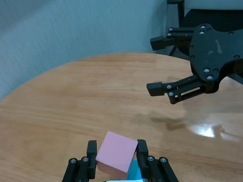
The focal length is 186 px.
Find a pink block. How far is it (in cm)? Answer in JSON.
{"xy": [117, 152], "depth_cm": 16.3}
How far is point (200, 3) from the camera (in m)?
1.088
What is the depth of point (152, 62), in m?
0.404
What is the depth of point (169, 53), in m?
1.506
